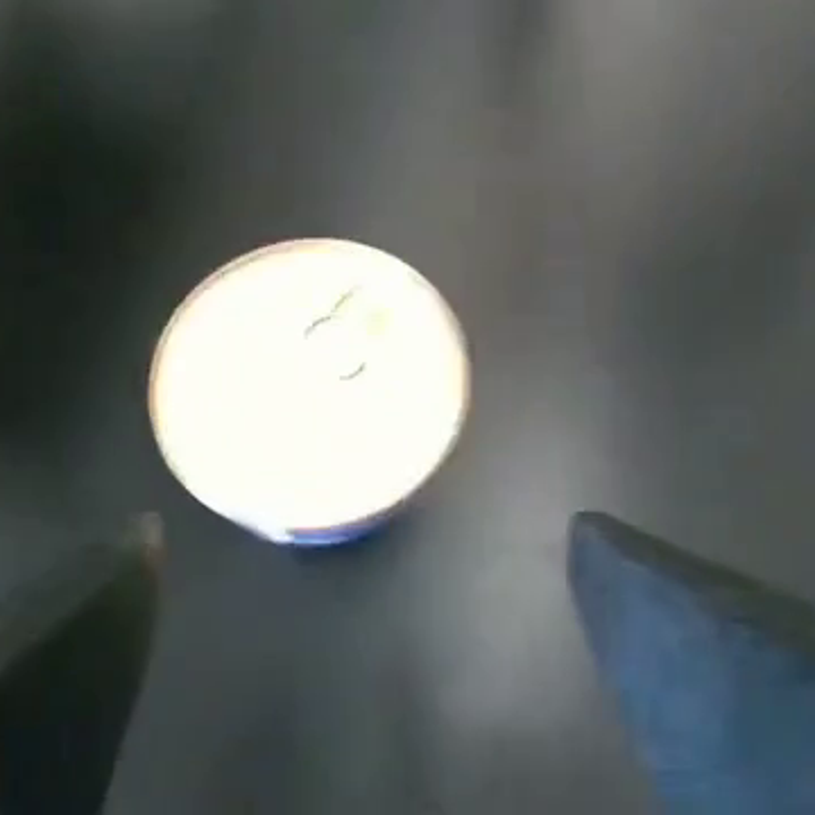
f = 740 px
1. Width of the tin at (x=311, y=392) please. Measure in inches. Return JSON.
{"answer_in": 3.5}
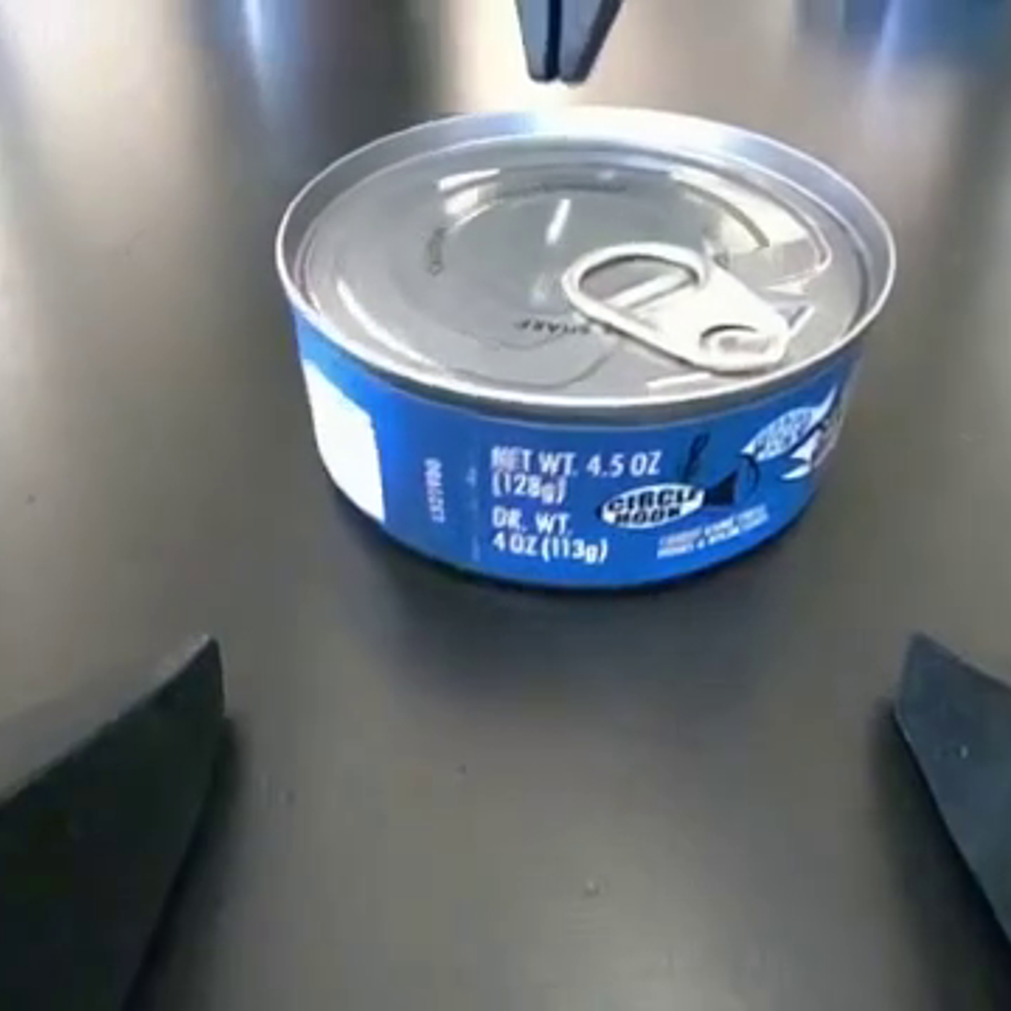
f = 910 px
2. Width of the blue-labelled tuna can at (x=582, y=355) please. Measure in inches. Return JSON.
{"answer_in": 2.8}
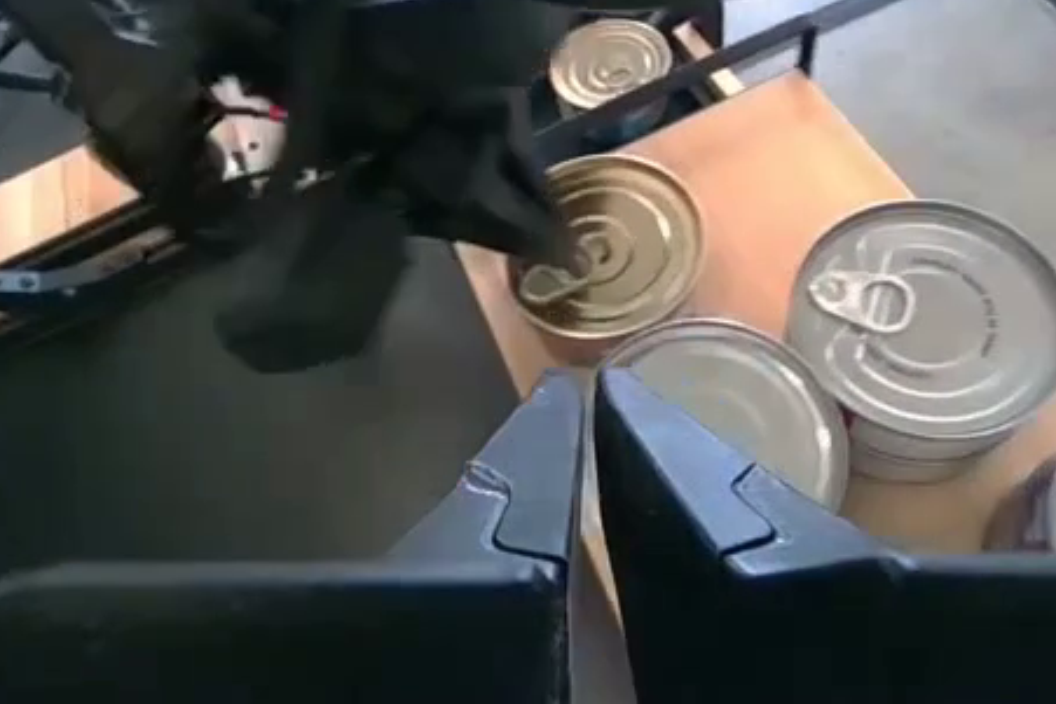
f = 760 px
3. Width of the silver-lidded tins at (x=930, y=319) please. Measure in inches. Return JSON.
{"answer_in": 3.4}
